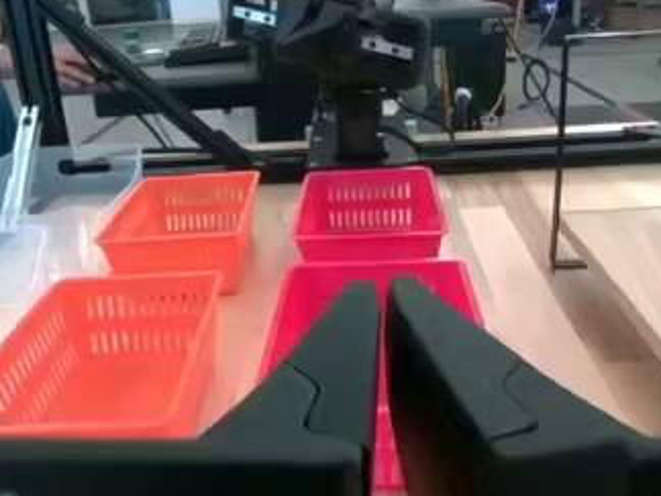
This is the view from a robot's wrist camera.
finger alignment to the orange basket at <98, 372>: 159 mm left, then 209 mm down
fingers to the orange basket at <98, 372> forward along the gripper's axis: 270 mm
